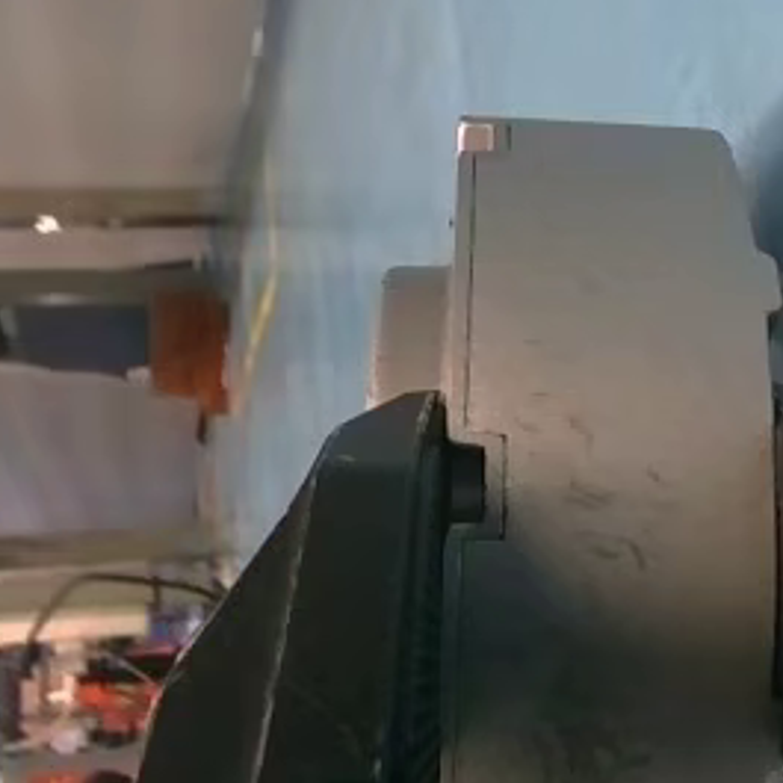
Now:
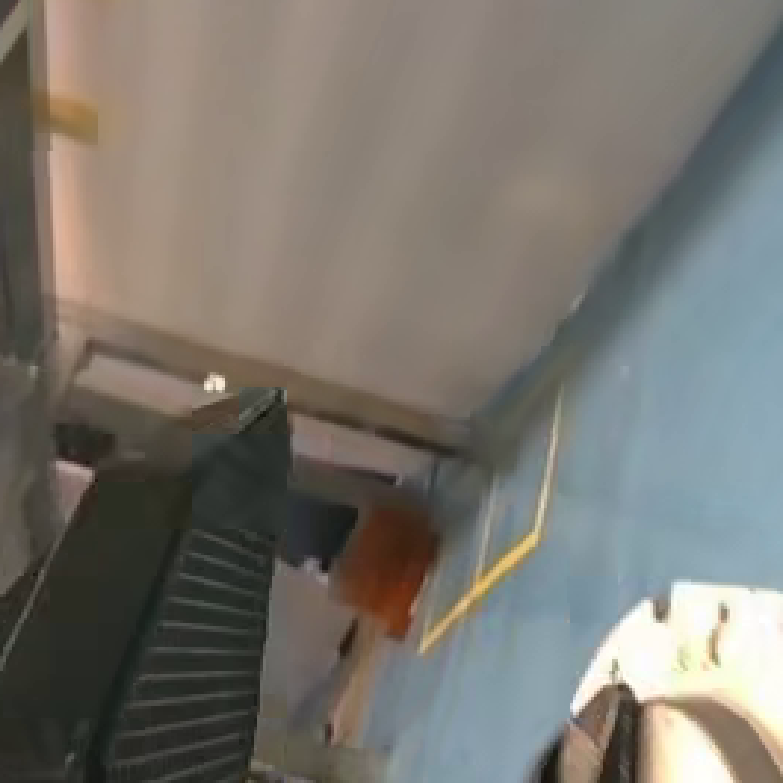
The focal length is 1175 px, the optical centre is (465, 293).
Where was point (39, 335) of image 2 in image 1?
out of view
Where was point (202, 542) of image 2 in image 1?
on the gripper
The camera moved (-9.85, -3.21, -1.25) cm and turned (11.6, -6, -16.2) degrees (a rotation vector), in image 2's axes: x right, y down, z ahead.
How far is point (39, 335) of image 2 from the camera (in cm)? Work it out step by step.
Same point in image 1: out of view, so can't triangulate
Depth ≈ 99.0 cm
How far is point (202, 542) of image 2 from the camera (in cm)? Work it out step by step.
Same point in image 1: it moves with the camera, so can't triangulate
Depth ≈ 7.7 cm
